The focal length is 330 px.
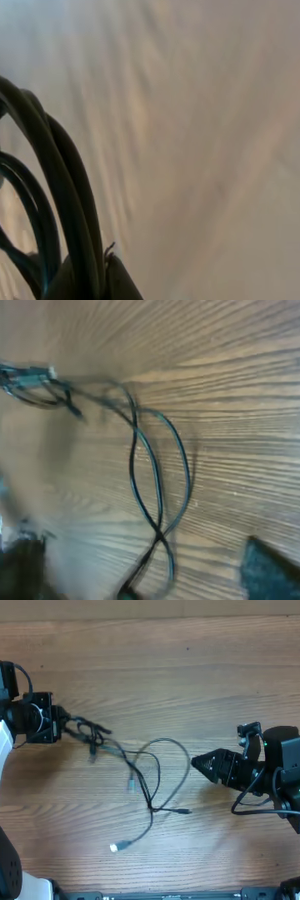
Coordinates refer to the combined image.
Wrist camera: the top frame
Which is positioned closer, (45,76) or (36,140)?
(36,140)

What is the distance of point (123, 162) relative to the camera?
1.022ft

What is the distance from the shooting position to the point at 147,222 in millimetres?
444

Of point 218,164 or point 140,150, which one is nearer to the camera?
point 140,150

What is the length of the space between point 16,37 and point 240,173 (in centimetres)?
41.0

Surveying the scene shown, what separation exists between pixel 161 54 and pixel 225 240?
1.902ft

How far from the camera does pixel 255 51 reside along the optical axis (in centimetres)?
31.2

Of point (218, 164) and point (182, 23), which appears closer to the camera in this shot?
point (182, 23)

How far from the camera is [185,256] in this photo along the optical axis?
2.198 ft

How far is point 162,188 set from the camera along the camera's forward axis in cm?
39.8

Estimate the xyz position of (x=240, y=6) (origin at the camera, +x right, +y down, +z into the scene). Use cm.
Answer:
(6.6, -10.6, 25.9)

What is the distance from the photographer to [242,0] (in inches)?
10.04

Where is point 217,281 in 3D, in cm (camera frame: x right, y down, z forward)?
(16.2, 32.3, 84.9)

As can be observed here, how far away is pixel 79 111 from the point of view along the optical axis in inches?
9.21

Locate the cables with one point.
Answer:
[51,163]

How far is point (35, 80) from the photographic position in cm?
19.4

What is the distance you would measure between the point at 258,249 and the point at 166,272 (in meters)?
0.18

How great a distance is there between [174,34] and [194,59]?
36mm
